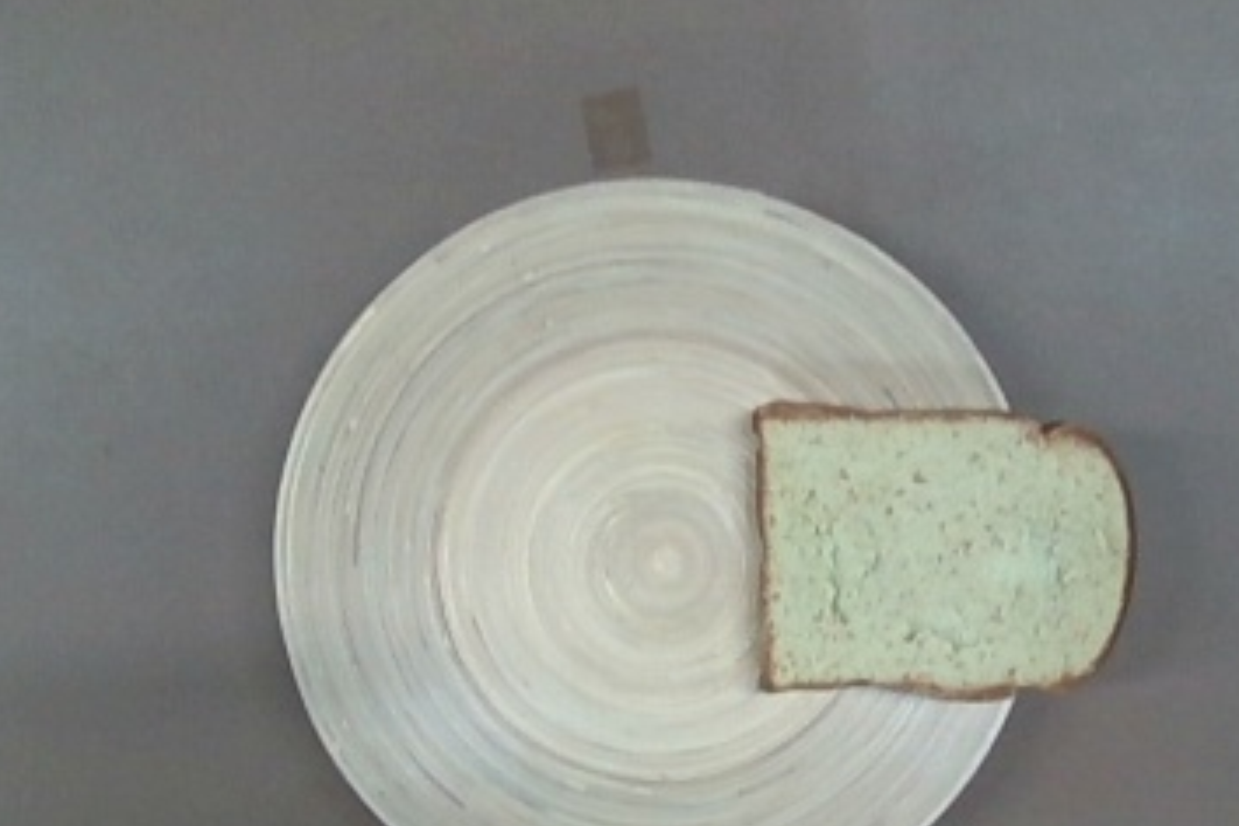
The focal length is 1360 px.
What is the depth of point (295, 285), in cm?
56.2
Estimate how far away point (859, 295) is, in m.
0.522
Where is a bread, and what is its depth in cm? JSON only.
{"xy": [943, 547], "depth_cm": 51.7}
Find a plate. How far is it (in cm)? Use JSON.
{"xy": [516, 547], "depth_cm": 56.4}
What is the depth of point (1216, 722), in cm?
57.2
